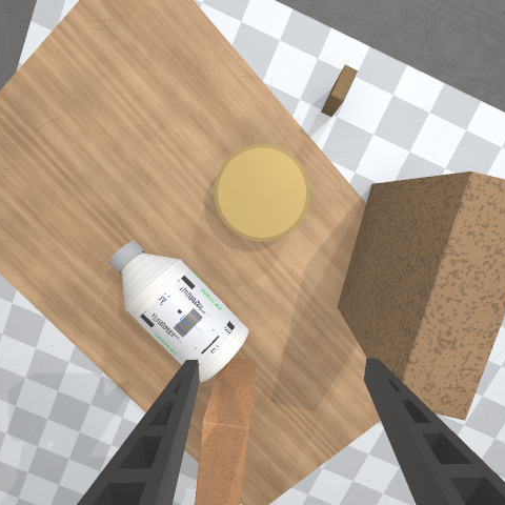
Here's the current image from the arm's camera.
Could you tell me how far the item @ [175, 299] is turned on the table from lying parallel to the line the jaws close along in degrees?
47

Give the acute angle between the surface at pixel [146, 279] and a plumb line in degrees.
49

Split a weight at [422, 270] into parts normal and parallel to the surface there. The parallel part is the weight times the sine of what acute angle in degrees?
90

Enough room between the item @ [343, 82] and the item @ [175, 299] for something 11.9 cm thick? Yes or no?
Yes.

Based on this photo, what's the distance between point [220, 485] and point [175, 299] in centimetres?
15.0

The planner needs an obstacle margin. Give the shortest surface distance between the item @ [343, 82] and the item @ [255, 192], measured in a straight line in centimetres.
5.0

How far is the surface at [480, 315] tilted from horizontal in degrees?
0

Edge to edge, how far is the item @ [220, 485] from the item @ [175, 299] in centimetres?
1.0

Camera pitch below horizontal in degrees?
80

